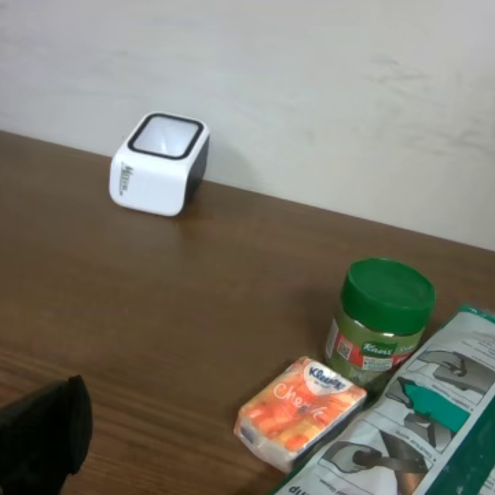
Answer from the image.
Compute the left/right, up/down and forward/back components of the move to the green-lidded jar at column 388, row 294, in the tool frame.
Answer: Right 2.4 inches, down 3.4 inches, forward 7.7 inches.
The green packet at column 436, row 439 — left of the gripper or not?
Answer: No.
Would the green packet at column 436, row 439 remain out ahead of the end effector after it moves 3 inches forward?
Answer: Yes.
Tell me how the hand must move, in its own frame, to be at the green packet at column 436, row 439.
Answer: Right 3.0 inches, down 5.2 inches, forward 4.4 inches.
